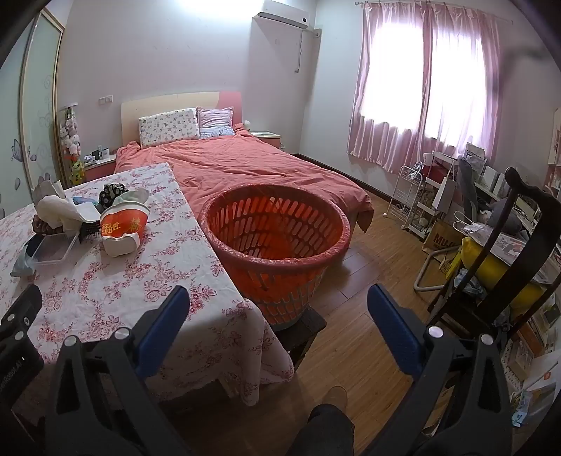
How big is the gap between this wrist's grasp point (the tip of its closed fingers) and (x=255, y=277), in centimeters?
18.3

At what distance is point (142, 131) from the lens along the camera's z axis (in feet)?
5.702

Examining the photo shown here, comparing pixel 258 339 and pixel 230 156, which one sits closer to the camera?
pixel 258 339

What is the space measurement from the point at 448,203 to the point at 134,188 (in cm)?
192.8

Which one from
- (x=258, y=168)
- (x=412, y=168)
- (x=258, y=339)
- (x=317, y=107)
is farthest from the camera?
(x=317, y=107)

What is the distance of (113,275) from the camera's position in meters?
0.212

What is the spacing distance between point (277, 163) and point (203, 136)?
1.153 meters

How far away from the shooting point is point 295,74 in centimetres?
260.3

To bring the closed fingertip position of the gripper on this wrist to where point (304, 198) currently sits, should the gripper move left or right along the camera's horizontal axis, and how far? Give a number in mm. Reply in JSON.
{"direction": "right", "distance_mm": 58}

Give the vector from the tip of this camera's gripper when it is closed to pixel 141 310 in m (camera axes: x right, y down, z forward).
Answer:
(-0.147, 0.049, 0.054)

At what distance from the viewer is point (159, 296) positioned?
203mm

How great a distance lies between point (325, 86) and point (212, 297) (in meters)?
3.276

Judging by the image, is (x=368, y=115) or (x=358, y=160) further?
(x=358, y=160)

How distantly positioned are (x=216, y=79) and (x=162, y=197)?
8.216 ft

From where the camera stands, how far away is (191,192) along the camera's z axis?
0.983m

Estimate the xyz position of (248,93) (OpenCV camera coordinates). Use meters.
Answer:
(-0.403, -1.794, 2.421)

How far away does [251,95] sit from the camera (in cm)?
246.5

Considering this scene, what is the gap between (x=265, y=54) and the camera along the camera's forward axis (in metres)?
2.210

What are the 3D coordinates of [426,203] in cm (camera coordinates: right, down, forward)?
(136.2, -23.3, 165.0)

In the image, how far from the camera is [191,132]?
2031 millimetres

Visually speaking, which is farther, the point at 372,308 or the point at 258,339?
the point at 258,339

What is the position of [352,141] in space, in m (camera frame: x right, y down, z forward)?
(0.935, -1.122, 2.482)

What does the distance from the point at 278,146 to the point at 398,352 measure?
281.8 cm

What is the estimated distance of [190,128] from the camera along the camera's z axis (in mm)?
2021

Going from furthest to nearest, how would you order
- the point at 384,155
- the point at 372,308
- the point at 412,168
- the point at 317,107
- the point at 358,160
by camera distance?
the point at 317,107 → the point at 358,160 → the point at 384,155 → the point at 412,168 → the point at 372,308

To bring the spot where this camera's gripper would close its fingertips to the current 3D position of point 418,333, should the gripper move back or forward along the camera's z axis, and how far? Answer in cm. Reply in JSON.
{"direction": "back", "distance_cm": 6.8}

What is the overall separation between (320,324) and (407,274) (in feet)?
3.809
